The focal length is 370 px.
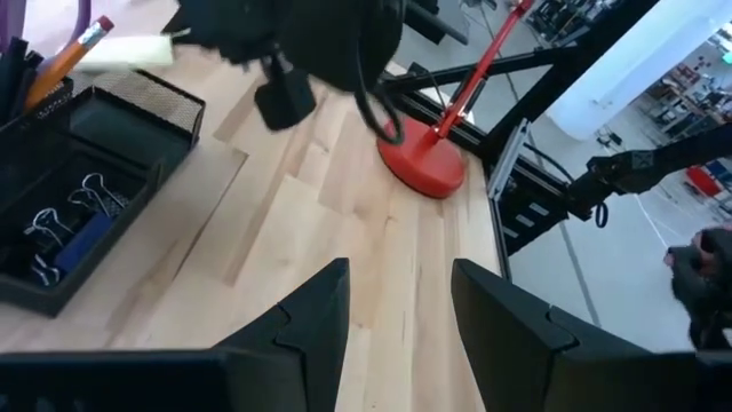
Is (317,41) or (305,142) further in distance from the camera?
(305,142)

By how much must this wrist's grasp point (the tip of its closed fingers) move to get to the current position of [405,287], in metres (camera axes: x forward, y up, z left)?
(0.337, -0.075, -0.033)

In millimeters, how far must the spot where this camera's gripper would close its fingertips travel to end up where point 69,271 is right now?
260

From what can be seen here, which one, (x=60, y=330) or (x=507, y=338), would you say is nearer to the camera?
(x=507, y=338)

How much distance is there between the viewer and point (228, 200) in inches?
15.45

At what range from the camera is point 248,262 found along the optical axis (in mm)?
359

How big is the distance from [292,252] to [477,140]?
43.8 centimetres

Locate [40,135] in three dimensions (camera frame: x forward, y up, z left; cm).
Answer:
(24.5, 4.9, 22.0)

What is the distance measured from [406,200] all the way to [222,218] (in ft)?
0.899

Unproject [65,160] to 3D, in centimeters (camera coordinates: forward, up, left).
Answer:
(28.8, 3.8, 23.9)

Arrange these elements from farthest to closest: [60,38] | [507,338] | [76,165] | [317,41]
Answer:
[60,38], [76,165], [317,41], [507,338]

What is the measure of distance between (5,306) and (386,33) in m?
0.298

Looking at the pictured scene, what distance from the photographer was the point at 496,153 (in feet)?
2.221

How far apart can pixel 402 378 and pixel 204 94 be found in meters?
0.415

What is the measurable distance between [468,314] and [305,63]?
0.551ft

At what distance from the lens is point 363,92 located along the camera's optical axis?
21.4 cm

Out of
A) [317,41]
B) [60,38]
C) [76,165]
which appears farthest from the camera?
[60,38]

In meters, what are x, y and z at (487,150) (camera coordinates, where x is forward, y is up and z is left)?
(0.679, 0.108, -0.218)

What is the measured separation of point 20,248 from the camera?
0.795 ft

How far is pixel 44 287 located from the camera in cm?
23.3

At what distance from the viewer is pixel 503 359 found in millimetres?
75

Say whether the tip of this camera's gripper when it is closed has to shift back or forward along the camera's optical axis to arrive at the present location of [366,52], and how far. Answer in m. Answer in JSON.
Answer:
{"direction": "forward", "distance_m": 0.097}

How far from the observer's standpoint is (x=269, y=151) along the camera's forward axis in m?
0.473

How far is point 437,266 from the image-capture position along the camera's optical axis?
501 mm

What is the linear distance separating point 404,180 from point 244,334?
0.505 m

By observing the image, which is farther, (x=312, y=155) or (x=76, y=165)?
(x=312, y=155)

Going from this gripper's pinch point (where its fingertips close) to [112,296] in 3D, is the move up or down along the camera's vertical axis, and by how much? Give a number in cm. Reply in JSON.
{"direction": "down", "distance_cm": 4.7}
